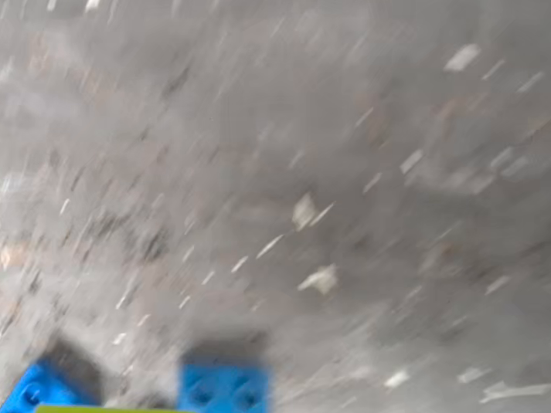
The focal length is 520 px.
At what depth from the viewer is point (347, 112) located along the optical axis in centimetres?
22.3

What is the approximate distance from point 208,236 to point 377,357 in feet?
0.26

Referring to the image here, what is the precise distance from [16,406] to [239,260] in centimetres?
10.2

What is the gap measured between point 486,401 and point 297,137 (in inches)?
4.72

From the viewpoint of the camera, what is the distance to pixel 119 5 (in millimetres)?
208

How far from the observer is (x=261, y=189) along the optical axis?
213mm

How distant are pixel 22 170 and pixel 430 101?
15.8cm

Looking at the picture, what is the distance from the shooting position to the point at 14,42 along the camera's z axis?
19.7 cm

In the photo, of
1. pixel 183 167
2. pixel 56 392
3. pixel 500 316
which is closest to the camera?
pixel 56 392

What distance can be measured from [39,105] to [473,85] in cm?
16.4

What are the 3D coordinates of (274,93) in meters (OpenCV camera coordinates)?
(-0.003, -0.039, 0.218)

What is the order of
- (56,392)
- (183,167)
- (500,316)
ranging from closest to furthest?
(56,392)
(183,167)
(500,316)

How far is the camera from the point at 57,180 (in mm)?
195

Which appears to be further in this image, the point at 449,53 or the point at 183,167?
the point at 449,53

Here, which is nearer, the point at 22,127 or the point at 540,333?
the point at 22,127

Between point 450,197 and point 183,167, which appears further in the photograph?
point 450,197

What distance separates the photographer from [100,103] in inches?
7.96

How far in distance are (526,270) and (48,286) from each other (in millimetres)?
183

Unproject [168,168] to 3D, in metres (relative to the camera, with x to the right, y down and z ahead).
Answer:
(-0.042, -0.014, 0.205)

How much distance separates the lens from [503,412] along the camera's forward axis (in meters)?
0.22

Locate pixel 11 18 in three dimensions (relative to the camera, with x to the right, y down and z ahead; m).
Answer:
(-0.102, -0.070, 0.198)

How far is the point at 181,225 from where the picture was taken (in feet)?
0.67

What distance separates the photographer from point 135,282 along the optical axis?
0.20 metres
